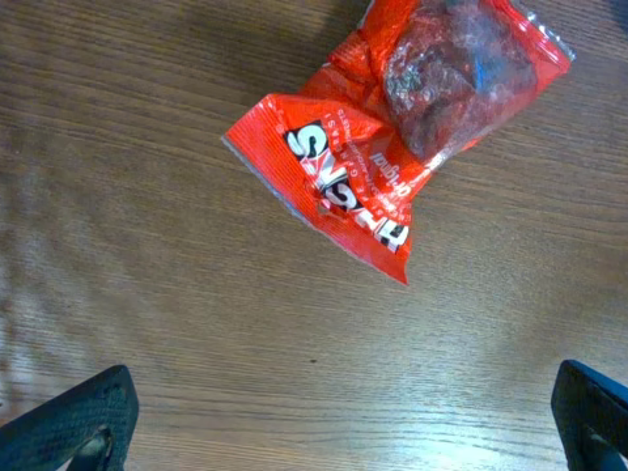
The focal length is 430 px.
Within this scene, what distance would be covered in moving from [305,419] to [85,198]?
0.188m

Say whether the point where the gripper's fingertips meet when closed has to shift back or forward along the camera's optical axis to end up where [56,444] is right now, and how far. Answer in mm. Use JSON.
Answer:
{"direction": "back", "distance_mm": 21}

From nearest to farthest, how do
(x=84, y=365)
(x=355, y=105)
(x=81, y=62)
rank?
(x=355, y=105)
(x=81, y=62)
(x=84, y=365)

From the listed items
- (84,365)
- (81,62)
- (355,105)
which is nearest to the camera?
(355,105)

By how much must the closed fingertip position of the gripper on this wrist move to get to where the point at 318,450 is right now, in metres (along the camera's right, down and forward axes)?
(-0.003, 0.111, 0.191)

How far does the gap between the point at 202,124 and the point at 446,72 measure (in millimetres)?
129

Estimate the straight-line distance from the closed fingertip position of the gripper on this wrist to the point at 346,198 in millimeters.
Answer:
125

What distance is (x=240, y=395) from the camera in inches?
10.79

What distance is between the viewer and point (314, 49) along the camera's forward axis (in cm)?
22.5

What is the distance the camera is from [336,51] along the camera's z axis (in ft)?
0.699

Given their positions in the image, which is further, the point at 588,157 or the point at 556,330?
the point at 556,330

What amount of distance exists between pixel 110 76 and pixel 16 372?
184 mm

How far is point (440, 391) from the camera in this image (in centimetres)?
27.7

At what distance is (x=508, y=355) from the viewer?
10.69 inches

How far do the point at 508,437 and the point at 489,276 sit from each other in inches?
4.87

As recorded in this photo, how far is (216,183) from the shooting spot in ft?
0.791

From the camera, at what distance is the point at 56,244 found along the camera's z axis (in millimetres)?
248

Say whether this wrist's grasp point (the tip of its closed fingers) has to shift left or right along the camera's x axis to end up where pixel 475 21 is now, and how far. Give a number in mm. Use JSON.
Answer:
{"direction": "right", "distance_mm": 67}

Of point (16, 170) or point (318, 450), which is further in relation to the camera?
point (318, 450)

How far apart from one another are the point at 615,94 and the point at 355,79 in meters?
0.156

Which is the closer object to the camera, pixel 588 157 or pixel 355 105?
pixel 355 105

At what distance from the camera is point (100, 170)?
0.239 metres

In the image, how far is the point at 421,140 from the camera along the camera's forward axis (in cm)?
19.6

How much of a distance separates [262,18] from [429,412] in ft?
0.856

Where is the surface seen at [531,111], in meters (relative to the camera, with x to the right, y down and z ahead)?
(0.125, -0.071, 0.234)

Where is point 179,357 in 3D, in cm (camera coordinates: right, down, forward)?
(-8.2, 7.5, 26.7)

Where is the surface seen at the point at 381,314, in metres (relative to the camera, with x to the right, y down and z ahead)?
(0.042, 0.049, 0.262)
